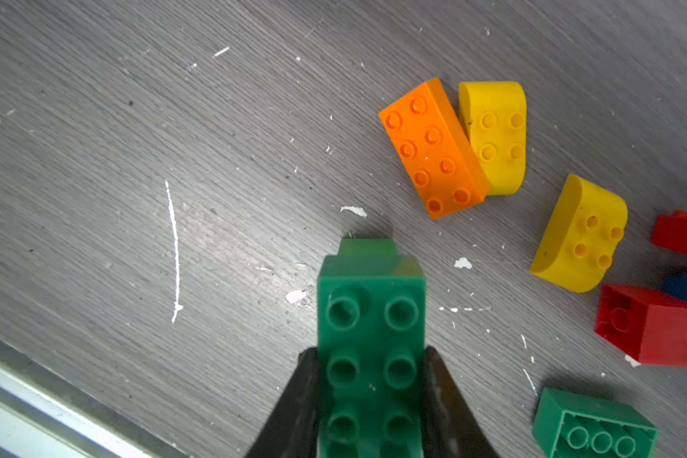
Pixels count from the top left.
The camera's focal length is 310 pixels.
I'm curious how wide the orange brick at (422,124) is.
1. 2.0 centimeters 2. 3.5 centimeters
2.

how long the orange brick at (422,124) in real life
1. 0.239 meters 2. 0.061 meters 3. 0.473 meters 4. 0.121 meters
2.

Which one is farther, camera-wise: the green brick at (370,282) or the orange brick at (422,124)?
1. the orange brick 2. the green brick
1.

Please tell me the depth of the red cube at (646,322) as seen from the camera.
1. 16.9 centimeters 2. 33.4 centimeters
1.

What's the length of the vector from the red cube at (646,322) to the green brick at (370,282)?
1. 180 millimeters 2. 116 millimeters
1.

